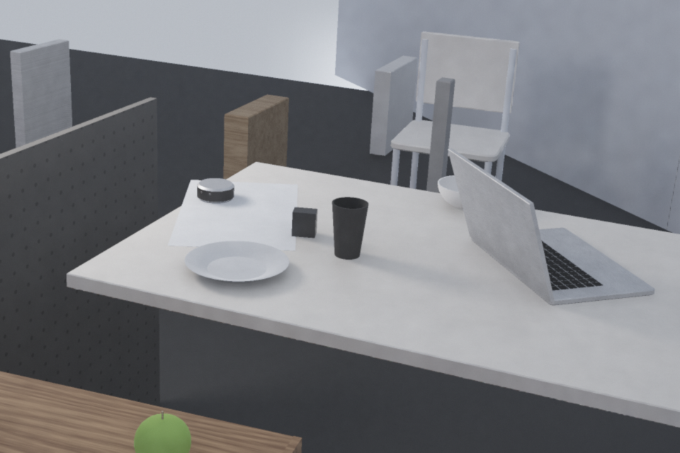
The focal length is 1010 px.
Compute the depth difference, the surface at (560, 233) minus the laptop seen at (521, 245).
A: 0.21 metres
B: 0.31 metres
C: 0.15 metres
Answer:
B: 0.31 metres
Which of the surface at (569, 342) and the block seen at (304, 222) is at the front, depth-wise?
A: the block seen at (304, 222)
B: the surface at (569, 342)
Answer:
B: the surface at (569, 342)
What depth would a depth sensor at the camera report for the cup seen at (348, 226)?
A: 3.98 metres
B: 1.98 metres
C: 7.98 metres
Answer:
B: 1.98 metres
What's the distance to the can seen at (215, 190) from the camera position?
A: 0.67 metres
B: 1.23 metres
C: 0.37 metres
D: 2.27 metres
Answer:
D: 2.27 metres
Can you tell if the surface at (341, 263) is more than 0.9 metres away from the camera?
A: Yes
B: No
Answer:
A: Yes
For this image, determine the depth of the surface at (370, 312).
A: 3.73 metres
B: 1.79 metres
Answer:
B: 1.79 metres
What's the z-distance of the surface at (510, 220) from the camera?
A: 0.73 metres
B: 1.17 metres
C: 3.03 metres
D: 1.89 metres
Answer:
D: 1.89 metres
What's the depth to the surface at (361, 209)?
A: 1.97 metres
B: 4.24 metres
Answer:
A: 1.97 metres
